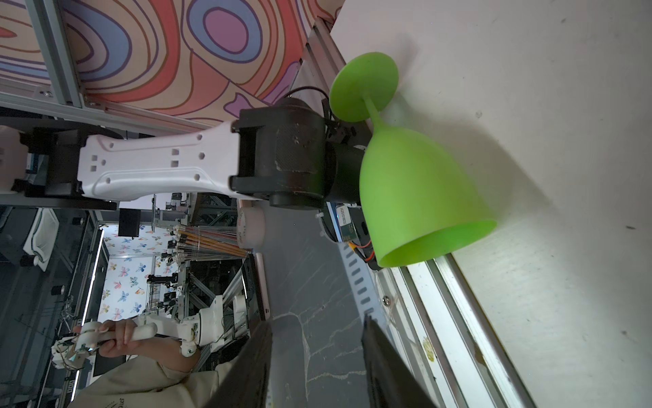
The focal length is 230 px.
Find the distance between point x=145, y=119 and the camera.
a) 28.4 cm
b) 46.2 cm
b
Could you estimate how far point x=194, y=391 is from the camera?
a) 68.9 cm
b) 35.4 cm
a
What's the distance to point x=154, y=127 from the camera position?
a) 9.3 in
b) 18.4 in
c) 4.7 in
b
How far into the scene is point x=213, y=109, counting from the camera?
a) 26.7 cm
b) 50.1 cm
b
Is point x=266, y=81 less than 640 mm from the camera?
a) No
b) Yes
b
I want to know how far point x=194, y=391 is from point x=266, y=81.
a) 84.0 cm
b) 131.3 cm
a
